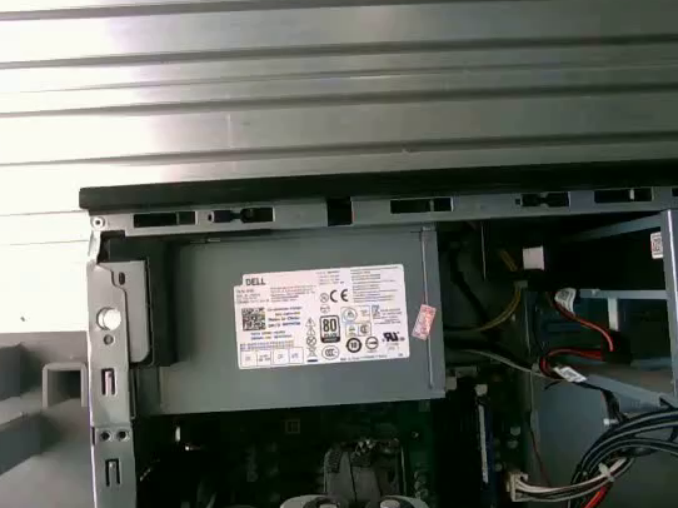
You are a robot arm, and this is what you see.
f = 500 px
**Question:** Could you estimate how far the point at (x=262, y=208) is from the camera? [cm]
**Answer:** I'd say 21.5 centimeters.

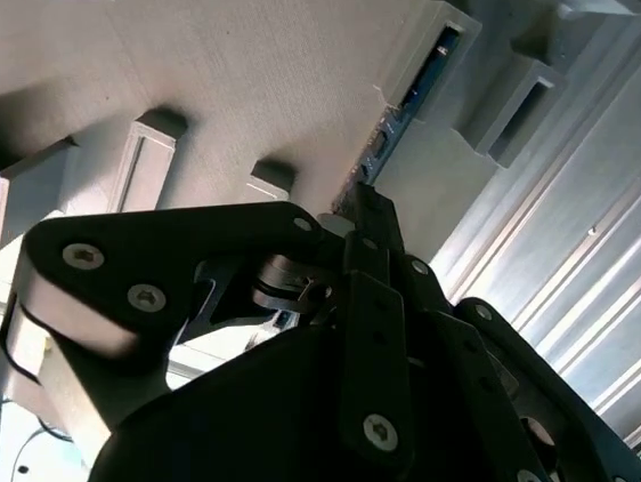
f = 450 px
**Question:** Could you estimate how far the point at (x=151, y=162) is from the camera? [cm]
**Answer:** I'd say 17.9 centimeters.

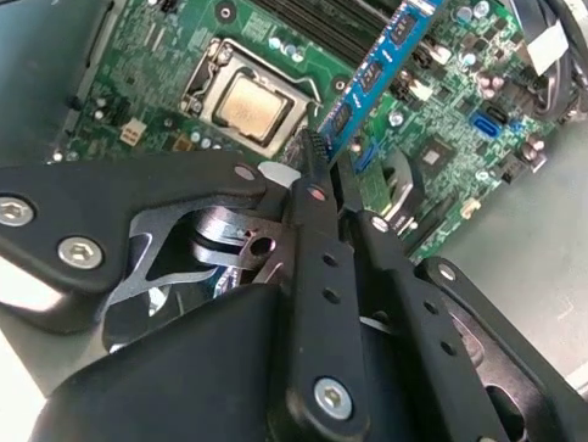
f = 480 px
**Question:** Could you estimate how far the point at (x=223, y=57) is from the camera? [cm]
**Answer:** I'd say 26.8 centimeters.

